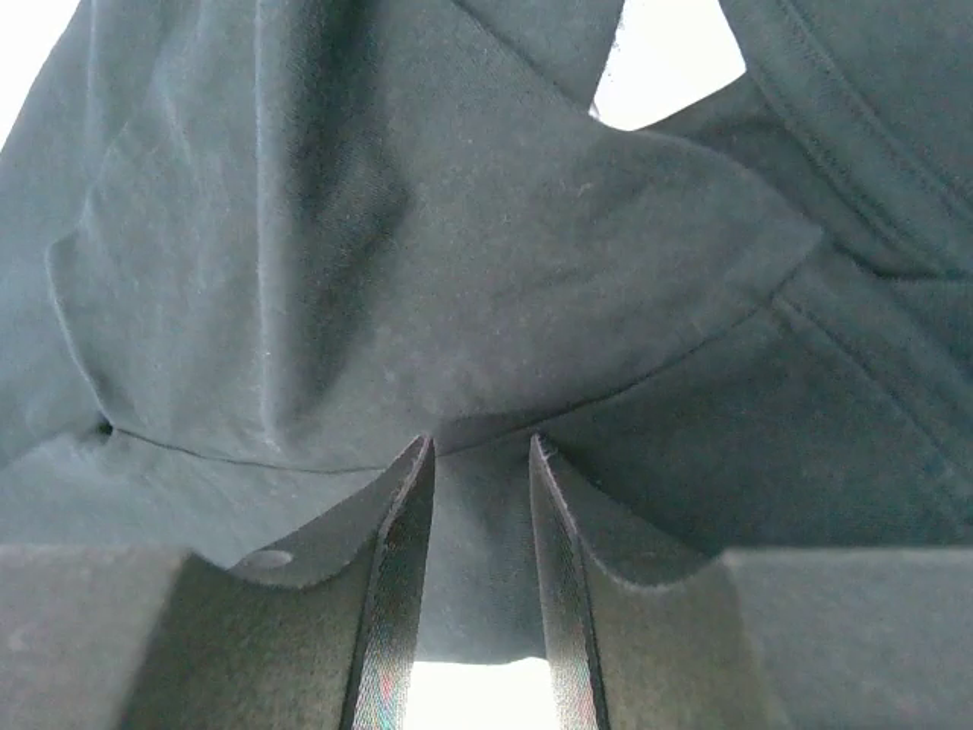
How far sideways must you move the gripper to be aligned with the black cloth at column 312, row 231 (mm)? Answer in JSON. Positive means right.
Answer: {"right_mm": -44}
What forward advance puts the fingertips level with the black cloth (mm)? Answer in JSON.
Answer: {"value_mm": 45}
